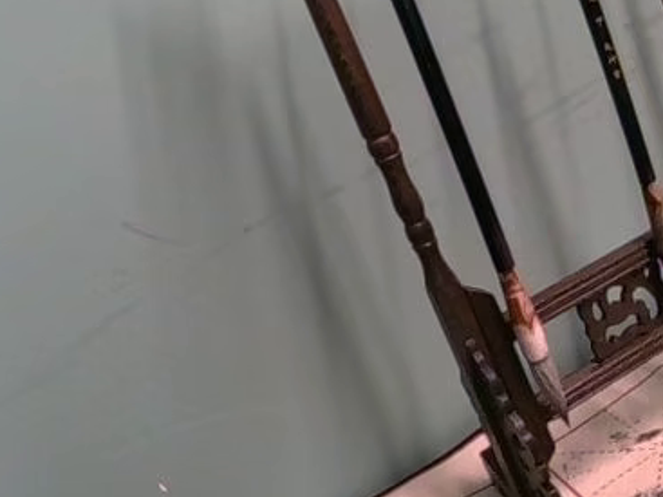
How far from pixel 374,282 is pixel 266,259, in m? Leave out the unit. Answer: 0.059
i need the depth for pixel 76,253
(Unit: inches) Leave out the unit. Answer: 13.8
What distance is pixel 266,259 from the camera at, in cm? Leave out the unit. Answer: 36.9
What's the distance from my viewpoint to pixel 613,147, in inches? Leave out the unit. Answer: 15.4
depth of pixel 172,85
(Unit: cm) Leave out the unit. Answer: 33.8
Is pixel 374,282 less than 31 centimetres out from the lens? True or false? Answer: False.
